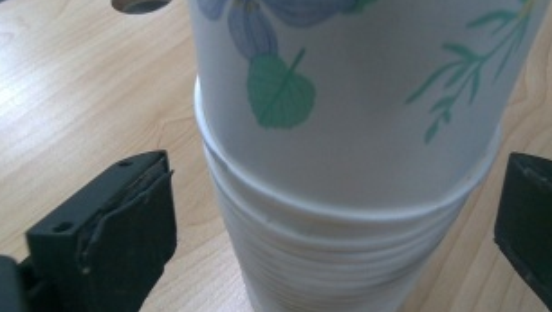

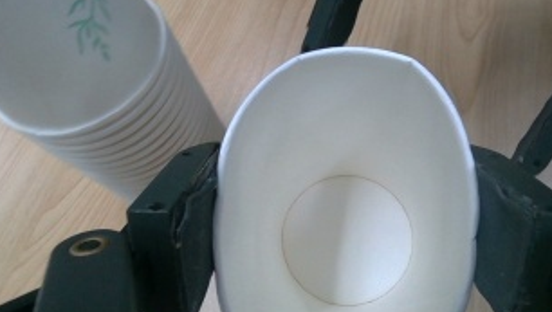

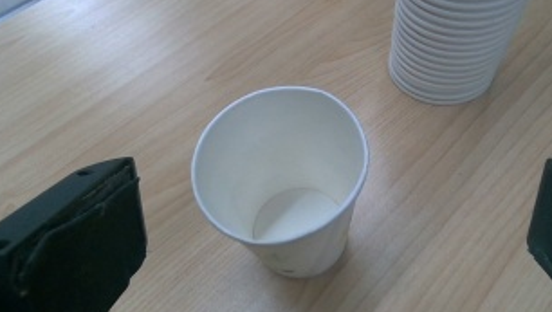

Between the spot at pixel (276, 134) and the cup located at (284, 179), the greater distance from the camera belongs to the cup located at (284, 179).
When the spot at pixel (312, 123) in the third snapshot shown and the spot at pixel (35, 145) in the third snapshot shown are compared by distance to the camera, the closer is the spot at pixel (312, 123) in the third snapshot shown.
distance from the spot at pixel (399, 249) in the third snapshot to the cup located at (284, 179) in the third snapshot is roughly 8cm
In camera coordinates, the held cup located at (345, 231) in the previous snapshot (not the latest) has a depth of 13cm.
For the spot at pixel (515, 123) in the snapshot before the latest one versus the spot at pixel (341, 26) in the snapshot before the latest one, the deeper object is the spot at pixel (515, 123) in the snapshot before the latest one.
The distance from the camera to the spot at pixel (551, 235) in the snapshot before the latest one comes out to 7cm.
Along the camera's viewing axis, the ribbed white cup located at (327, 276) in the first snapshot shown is 9cm out.
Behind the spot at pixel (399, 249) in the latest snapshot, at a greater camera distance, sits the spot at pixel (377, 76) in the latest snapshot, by 7cm.
